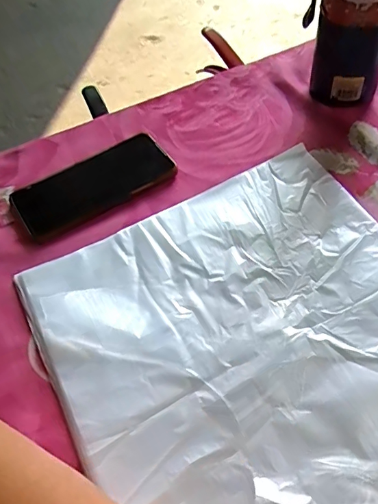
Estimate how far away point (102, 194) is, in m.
0.46
